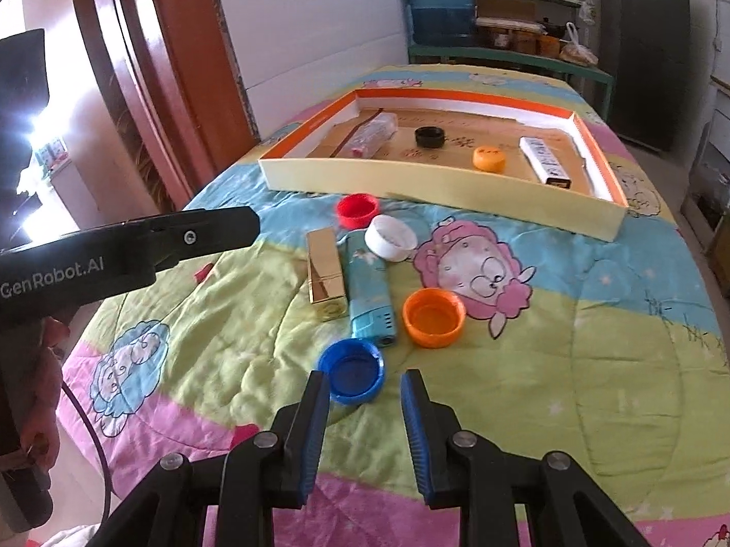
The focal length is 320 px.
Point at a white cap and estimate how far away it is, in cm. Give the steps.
Location: (389, 237)
Endpoints: (369, 226), (411, 251)
Apparent span = √((411 - 369)² + (251 - 226)²) = 49 px
Actual span ≈ 2.9 cm
Distance = focal length · actual span / apparent span = 320 · 2.9 / 49 = 18.9 cm
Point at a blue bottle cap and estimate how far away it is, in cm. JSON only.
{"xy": [352, 364], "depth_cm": 14.8}
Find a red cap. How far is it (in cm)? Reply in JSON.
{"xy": [355, 209], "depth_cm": 22.9}
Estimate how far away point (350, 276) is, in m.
0.178
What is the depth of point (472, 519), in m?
0.050
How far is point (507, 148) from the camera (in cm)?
26.8
